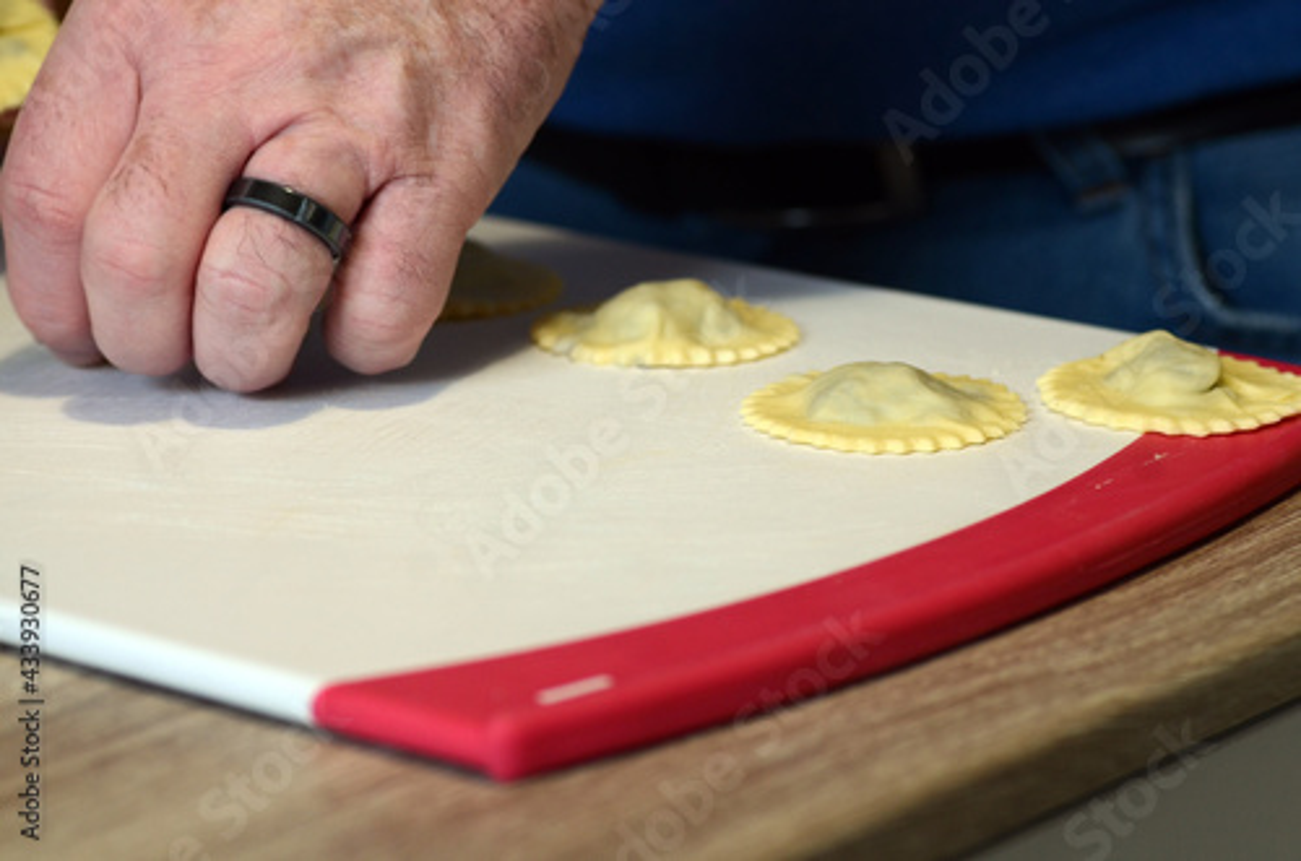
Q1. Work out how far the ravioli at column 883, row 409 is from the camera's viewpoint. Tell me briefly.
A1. 43.2 centimeters from the camera.

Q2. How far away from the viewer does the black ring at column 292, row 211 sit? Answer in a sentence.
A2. That's 43.9 centimeters.

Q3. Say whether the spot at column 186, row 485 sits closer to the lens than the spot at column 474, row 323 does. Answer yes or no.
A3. Yes.

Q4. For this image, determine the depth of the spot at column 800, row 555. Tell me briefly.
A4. Roughly 38.0 centimeters from the viewpoint.

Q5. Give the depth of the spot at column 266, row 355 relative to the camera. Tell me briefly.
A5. Maybe 44.8 centimeters.

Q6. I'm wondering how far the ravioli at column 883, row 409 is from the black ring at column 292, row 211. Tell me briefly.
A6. 11.2 centimeters

